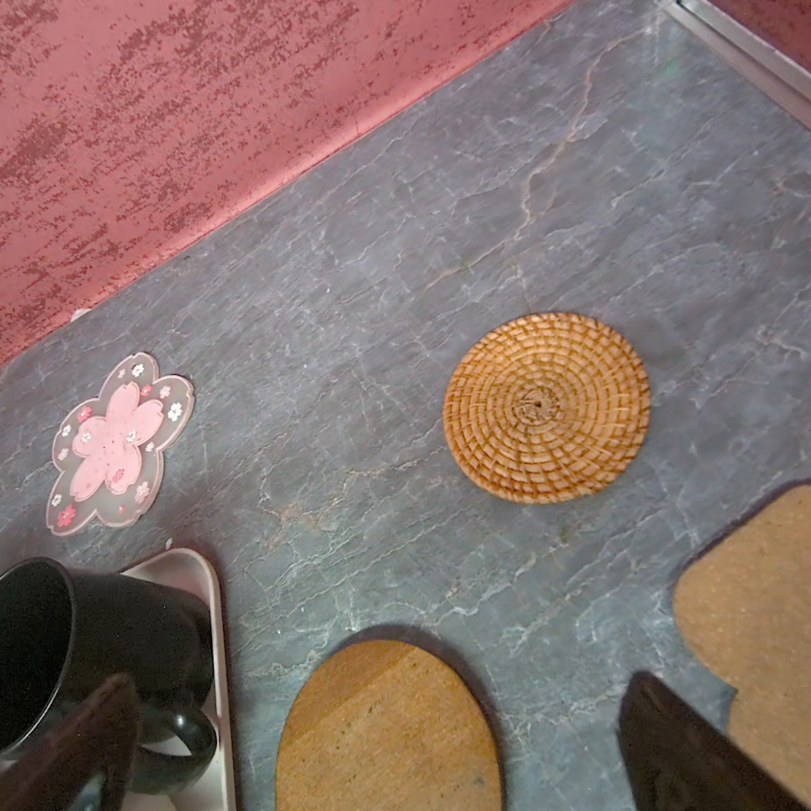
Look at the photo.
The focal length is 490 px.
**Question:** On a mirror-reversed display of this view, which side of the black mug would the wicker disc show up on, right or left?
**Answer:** left

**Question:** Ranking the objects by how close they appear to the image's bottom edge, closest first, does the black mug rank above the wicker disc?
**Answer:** yes

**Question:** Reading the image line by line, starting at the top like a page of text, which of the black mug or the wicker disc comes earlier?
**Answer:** the wicker disc

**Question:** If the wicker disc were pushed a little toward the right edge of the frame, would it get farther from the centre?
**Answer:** yes

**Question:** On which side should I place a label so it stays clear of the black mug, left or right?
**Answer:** right

